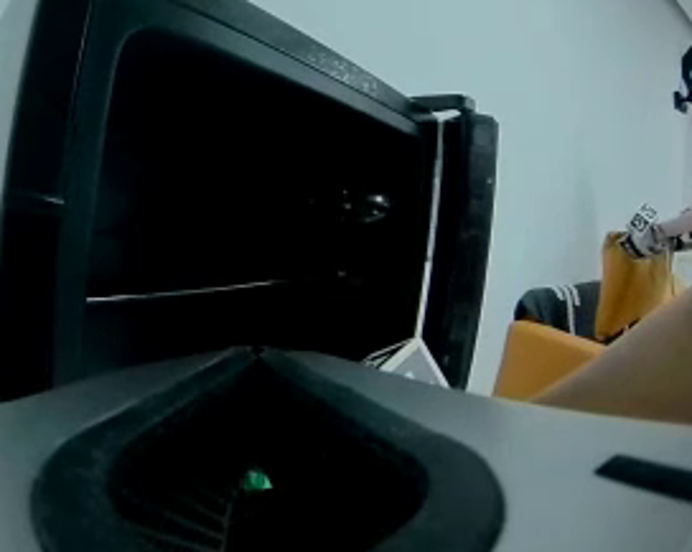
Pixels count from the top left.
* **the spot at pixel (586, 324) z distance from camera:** 1.49 m.
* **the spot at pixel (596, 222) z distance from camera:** 1.86 m.
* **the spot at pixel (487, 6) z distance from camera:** 1.20 m.
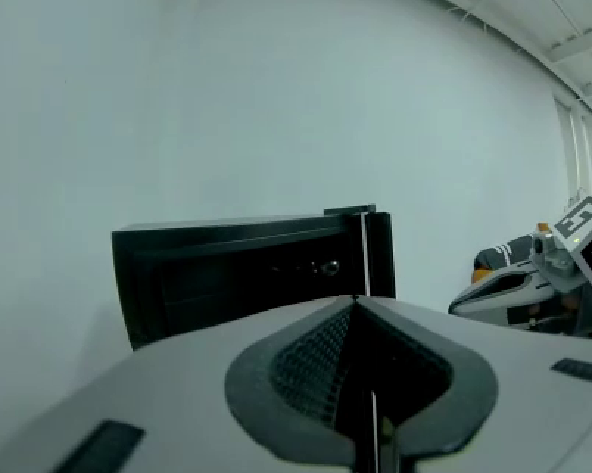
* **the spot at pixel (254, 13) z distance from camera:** 0.83 m.
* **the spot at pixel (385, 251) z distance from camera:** 0.37 m.
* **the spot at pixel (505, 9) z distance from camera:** 0.75 m.
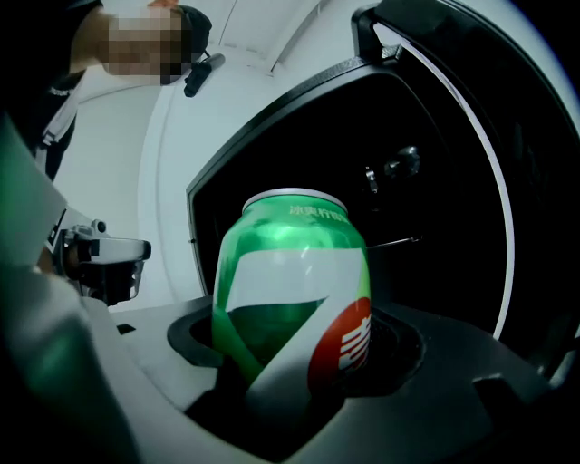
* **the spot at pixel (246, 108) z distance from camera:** 0.80 m.
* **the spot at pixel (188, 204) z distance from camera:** 0.29 m.
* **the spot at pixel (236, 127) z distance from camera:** 0.74 m.
